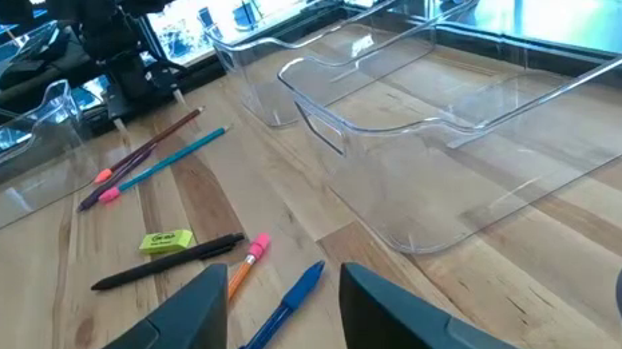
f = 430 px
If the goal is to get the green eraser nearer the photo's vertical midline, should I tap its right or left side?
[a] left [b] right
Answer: a
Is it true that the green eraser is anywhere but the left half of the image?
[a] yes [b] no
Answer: b
